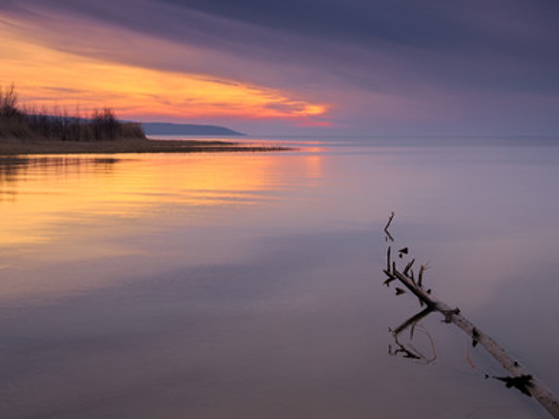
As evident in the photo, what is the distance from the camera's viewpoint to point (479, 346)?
18.6 ft

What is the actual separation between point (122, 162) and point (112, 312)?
34.4 metres

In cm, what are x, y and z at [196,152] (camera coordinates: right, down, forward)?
(-858, -615, 6043)

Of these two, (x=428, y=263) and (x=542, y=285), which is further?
(x=428, y=263)

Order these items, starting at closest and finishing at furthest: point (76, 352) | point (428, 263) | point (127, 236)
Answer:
point (76, 352) → point (428, 263) → point (127, 236)

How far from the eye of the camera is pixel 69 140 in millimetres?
64937

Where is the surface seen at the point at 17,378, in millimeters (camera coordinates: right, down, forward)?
(-2180, 1413, 5129)

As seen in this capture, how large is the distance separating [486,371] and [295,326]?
2.19 meters

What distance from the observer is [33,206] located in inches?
651

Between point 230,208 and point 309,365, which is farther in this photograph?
point 230,208

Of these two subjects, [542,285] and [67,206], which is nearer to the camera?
[542,285]

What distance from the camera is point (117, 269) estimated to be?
9258 mm

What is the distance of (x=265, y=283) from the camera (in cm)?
841

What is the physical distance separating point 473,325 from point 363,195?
15.3 meters

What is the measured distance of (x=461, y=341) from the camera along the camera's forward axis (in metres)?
5.89

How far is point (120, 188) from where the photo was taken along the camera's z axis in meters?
22.6

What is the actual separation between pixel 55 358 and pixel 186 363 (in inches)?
48.7

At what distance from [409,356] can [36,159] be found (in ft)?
131

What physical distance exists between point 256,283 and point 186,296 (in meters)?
1.13

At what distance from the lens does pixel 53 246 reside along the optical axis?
36.1 feet

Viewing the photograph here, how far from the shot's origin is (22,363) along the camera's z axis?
5.44 metres

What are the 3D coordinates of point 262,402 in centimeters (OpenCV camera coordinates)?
(-11, 152, 456)

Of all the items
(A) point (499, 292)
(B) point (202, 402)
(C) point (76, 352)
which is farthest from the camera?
(A) point (499, 292)
